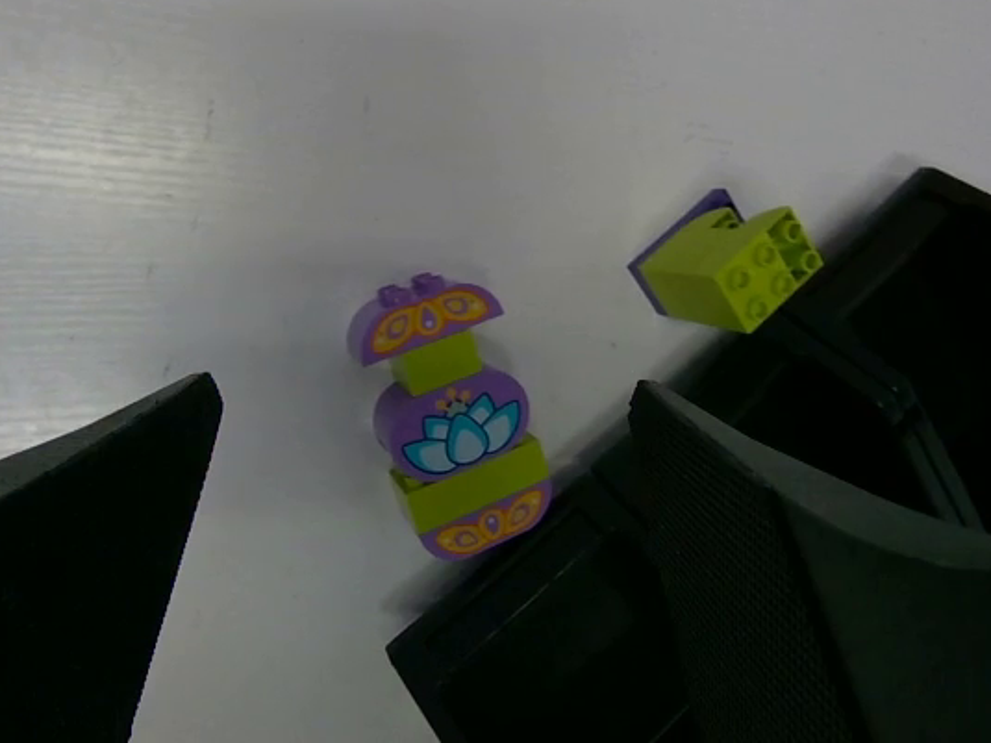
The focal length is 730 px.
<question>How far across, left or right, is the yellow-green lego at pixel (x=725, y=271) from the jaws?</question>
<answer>12cm right.</answer>
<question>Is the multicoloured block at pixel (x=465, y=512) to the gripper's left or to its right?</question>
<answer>Right.</answer>
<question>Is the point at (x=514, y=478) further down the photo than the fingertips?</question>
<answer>Yes.</answer>
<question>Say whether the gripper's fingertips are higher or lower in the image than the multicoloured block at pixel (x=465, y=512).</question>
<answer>Higher.</answer>
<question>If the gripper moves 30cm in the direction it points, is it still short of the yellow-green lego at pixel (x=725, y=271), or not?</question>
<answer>No.</answer>
